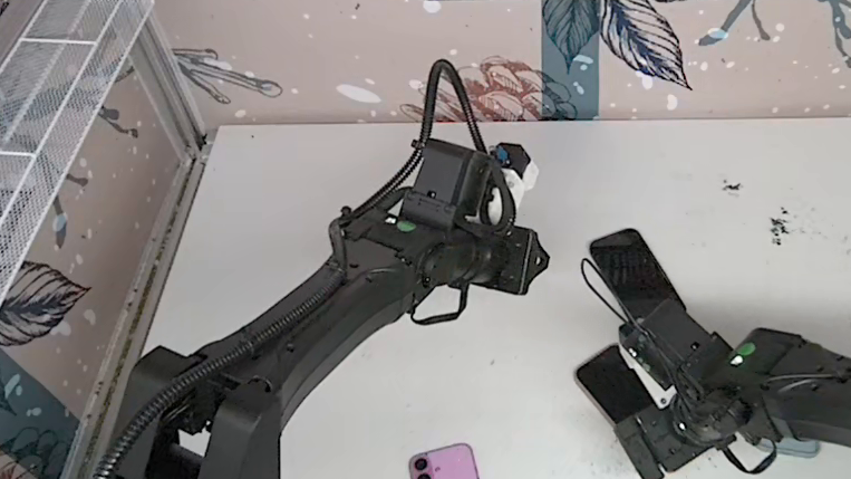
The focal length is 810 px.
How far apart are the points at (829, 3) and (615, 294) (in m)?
0.502
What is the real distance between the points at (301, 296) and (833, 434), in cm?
39.1
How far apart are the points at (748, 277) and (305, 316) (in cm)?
67.9
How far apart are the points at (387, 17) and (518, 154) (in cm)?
41.6
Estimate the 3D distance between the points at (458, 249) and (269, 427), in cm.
25.7
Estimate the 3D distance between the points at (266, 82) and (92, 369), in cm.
46.0
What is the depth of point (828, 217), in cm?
112.9
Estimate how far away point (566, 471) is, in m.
0.900
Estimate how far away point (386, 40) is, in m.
1.149
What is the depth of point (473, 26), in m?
1.147
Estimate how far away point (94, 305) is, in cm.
102.6
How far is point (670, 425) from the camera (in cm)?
79.0
